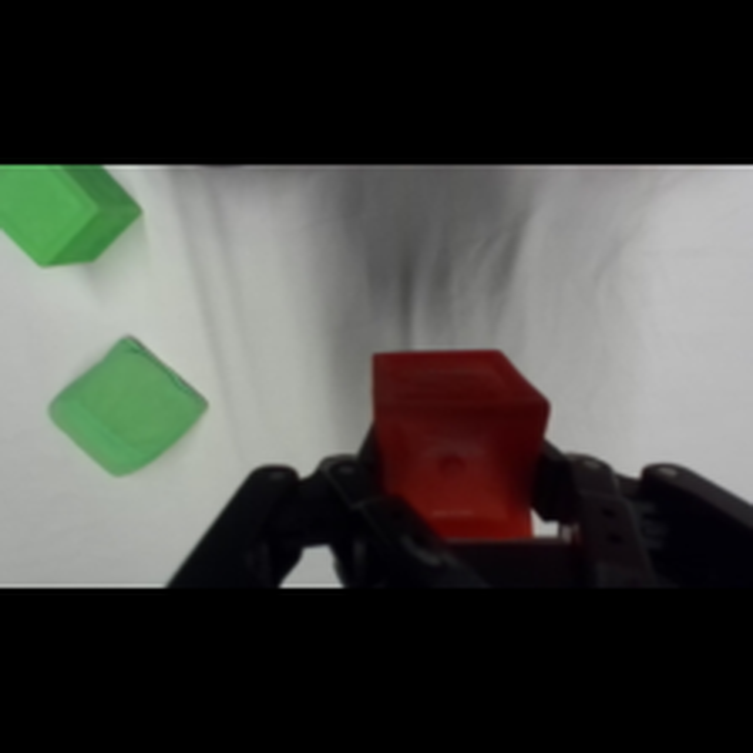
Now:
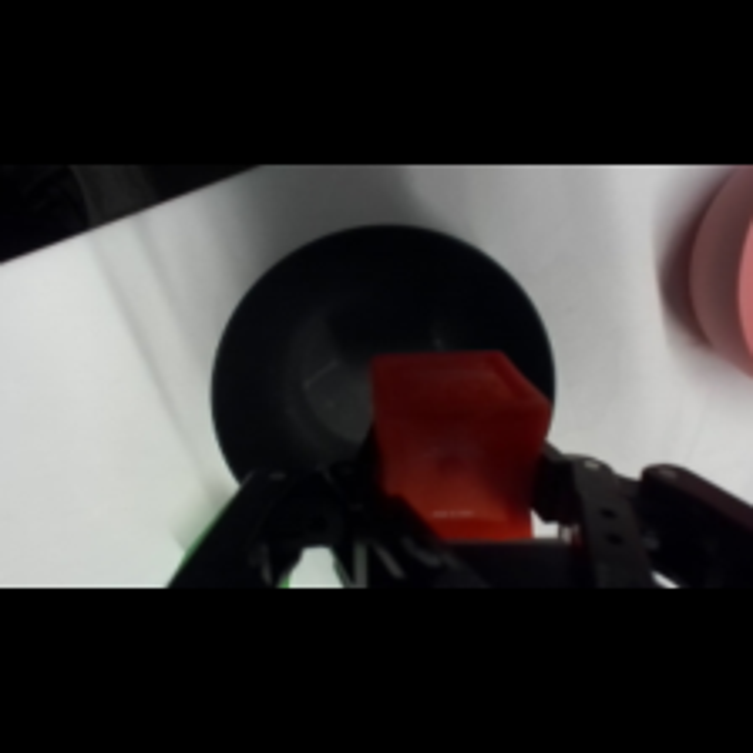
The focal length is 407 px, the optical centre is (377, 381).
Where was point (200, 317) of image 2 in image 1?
out of view
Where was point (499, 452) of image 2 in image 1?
moved
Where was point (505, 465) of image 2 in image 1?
moved
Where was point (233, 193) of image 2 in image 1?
out of view
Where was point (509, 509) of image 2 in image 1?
moved
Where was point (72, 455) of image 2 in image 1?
out of view
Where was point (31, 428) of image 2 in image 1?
out of view
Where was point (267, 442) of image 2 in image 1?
out of view
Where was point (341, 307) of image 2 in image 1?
out of view
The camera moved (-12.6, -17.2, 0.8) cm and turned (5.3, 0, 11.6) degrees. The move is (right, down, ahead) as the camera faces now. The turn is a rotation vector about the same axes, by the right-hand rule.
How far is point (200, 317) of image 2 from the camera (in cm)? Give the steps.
Same point in image 1: out of view, so can't triangulate
Depth ≈ 25.0 cm
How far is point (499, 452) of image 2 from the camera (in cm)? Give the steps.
Same point in image 1: it moved, so can't triangulate
Depth ≈ 12.7 cm
